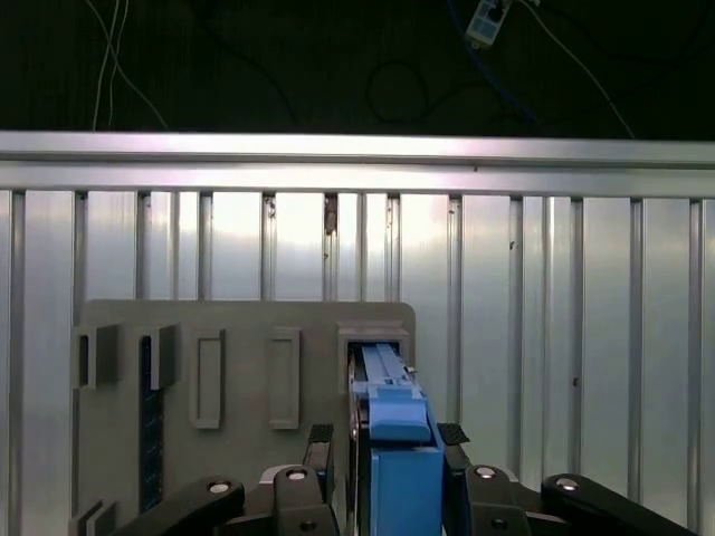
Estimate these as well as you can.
- Tell me the distance from the camera to the holder tray @ (246, 335). In millimetres, please.
= 273
- What's the camera depth reading for the point at (198, 245) in millimetres?
= 282
- Give me the range from the camera to the point at (587, 371). In millimetres, please.
= 286
- how far apart the holder tray @ (246, 335) and the point at (450, 456)
In millimetres, please.
= 171
- Looking at this photo, is the point at (36, 373) or the point at (450, 456) farther from where the picture was taken?
= point at (36, 373)
- How far away from the viewer does the point at (82, 365) sit in millimetres?
= 251
- How far is the point at (198, 245) from the point at (207, 338) in millimetres?
= 61
- Find the depth of the point at (173, 89). In millimetres, please.
= 1100
